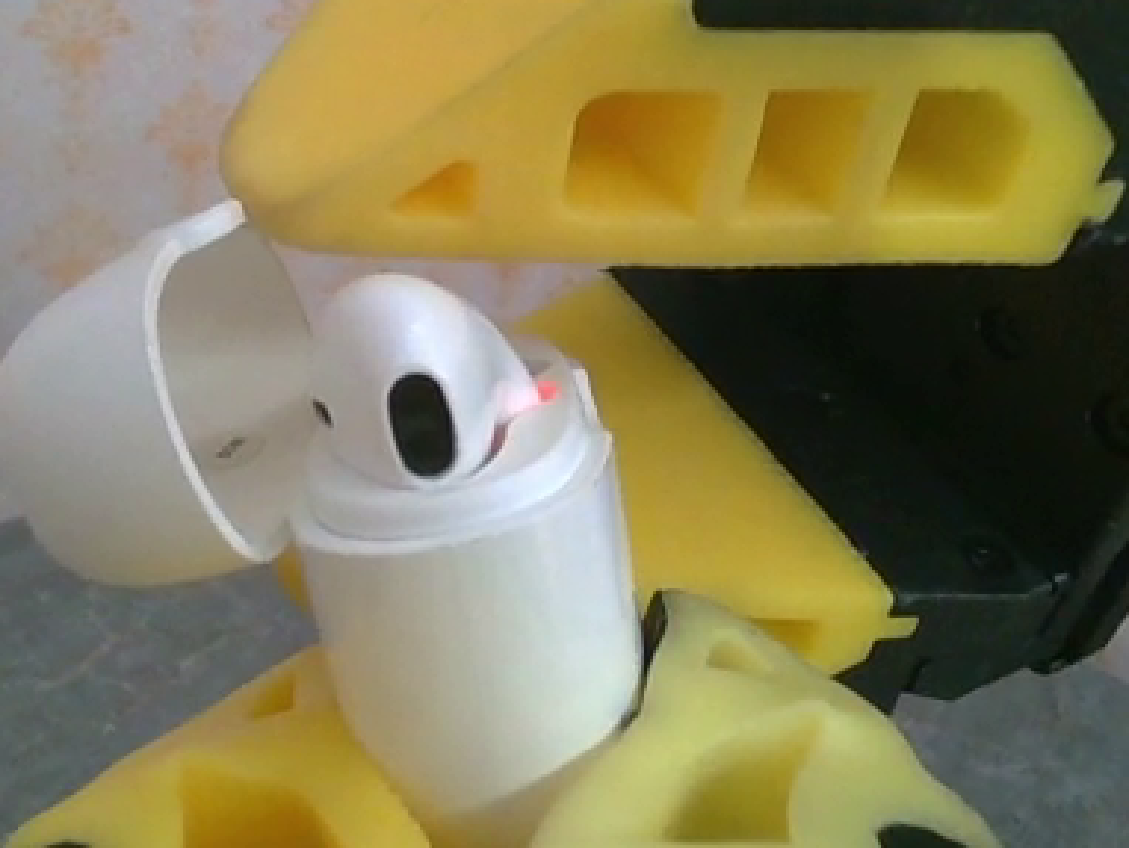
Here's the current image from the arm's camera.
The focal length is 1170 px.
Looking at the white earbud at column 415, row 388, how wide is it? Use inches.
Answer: About 0.5 in.
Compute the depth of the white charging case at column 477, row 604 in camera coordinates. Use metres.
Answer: That's 0.064 m.
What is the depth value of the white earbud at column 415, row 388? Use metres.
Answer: It's about 0.066 m away.
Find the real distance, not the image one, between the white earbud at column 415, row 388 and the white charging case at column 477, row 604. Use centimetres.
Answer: Straight line: 1.2 cm.
